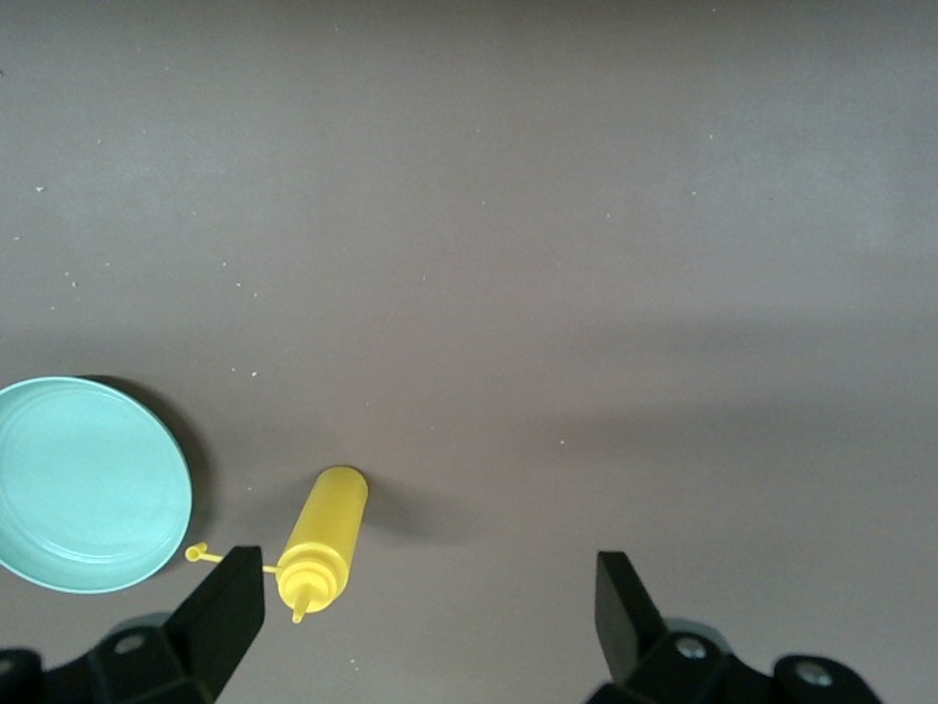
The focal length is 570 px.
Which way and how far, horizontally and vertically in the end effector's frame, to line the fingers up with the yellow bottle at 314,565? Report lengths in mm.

Left: 90 millimetres, down: 99 millimetres

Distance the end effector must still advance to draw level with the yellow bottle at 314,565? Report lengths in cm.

19.2 centimetres

